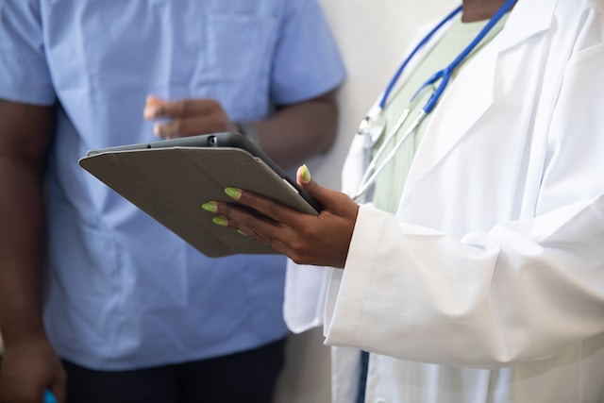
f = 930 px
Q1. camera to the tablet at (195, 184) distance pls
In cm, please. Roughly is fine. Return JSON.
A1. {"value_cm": 92}

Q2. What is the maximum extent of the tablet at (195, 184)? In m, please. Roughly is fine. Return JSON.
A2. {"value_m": 0.24}

